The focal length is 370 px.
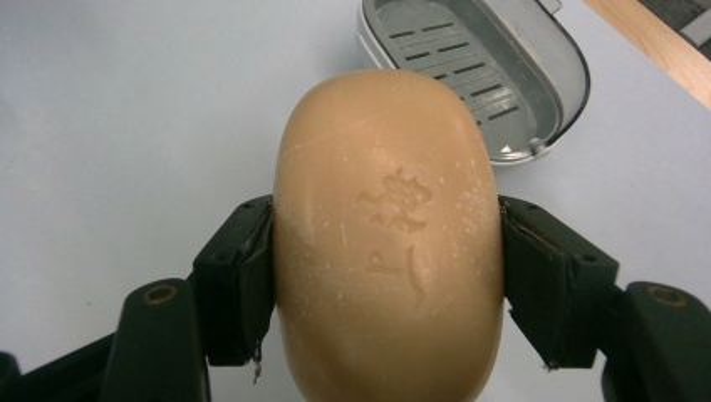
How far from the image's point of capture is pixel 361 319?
0.238 ft

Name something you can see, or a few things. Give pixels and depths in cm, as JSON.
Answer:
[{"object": "open soap dish", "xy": [539, 126], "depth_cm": 18.5}]

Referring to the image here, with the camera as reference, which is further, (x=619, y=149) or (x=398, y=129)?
(x=619, y=149)

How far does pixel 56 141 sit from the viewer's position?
0.216m

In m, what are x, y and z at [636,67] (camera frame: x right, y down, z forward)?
(0.195, -0.092, 0.251)

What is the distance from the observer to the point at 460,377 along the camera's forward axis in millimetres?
76

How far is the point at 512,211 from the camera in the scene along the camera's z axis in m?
0.089

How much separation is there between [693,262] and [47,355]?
357mm

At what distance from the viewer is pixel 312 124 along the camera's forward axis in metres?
0.084

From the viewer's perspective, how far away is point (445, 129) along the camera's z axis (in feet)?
0.278

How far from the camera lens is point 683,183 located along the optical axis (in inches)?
8.91

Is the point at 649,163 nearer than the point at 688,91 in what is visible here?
Yes

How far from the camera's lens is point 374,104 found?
0.084 metres

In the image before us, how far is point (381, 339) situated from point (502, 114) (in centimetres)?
15.9

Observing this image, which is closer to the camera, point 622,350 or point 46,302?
point 622,350

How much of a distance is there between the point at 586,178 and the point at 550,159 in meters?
0.024

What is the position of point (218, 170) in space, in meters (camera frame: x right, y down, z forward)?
(-0.080, -0.018, 0.215)

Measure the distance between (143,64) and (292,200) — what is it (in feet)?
0.707
